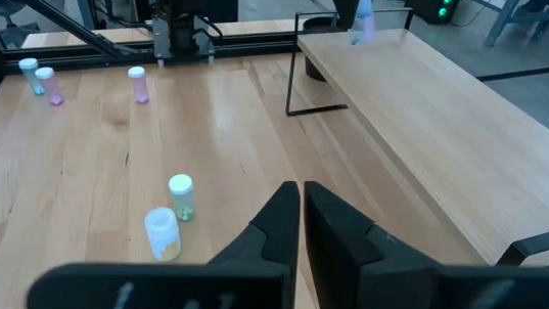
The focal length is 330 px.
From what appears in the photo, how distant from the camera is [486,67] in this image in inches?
109.10

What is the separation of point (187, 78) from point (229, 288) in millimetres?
683

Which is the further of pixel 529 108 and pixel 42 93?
pixel 529 108

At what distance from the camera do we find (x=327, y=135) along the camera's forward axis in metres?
0.569

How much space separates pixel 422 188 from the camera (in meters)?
0.293

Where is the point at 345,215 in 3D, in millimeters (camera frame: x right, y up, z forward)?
(17, -15, 82)

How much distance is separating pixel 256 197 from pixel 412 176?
21.9 centimetres

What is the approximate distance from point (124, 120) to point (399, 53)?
45.7cm

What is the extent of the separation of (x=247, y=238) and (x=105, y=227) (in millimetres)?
397

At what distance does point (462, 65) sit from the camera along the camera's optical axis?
2757 millimetres

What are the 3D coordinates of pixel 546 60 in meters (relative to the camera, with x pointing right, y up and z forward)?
(2.427, 0.836, 2.955)

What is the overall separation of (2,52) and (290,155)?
0.645 metres

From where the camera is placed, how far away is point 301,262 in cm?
39.0

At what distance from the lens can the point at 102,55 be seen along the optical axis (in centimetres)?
69.4

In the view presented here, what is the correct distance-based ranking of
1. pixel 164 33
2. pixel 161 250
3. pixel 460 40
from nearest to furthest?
pixel 161 250 < pixel 164 33 < pixel 460 40

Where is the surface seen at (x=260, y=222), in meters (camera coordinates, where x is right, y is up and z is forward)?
(-0.003, -0.016, 0.077)

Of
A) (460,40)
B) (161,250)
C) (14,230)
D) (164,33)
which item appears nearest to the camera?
(161,250)

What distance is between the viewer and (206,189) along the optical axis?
460mm

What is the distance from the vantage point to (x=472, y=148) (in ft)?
1.094

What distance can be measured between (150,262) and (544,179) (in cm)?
40.9

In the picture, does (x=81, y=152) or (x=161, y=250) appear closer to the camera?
(x=161, y=250)

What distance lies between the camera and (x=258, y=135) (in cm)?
55.5

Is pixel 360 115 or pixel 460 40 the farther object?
pixel 460 40
